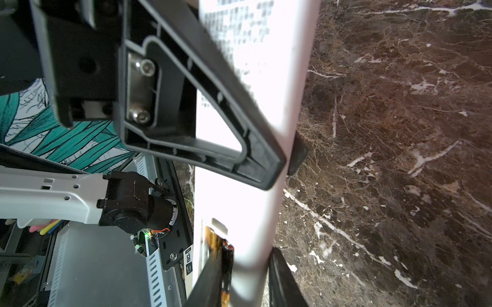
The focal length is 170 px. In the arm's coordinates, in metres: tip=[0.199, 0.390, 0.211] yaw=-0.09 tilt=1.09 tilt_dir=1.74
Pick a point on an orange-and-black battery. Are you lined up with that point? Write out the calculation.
Orange-and-black battery: at (227, 258)
Going straight down, the gripper lands at: (242, 257)
Error right in the image: about -0.002 m
Error up in the image: about -0.001 m
Image right, in the arm's axes = (cos(yaw), sin(yaw)) = (cos(-0.09), sin(-0.09)) = (0.996, -0.090)
Image up, in the arm's axes = (-sin(yaw), cos(yaw)) = (0.090, 0.996)
Move = error right * image right + error up * image up = -0.002 * (0.996, -0.090) + (-0.001) * (0.090, 0.996) = (-0.002, -0.001) m
New position = tip + move = (0.199, 0.390) + (-0.002, -0.001) = (0.197, 0.389) m
Length of the move = sqrt((-0.002)^2 + (-0.001)^2) = 0.002 m
Lined up (within 0.02 m)? 0.002 < 0.02, so yes
